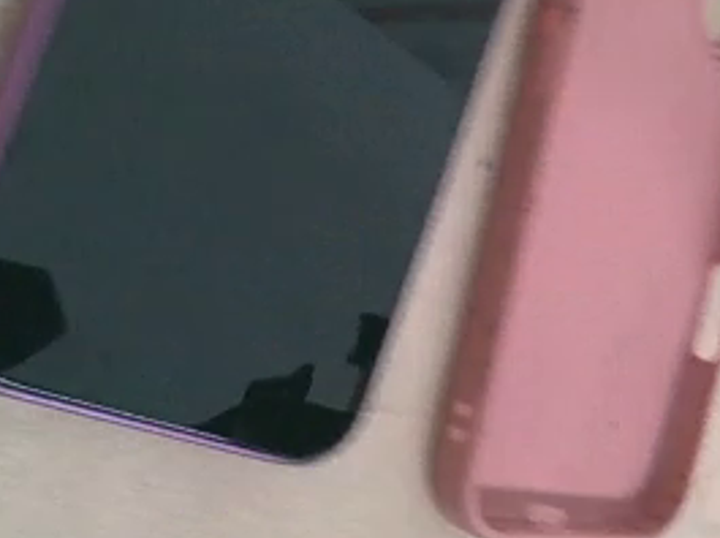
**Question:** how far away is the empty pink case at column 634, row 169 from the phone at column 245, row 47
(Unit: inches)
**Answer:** 4.1in

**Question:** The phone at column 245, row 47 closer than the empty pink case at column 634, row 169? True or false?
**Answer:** true

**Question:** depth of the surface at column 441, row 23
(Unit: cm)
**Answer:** 16.7cm

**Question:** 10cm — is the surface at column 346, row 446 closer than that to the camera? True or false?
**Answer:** false

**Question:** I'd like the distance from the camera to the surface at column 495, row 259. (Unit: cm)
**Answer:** 19.1cm

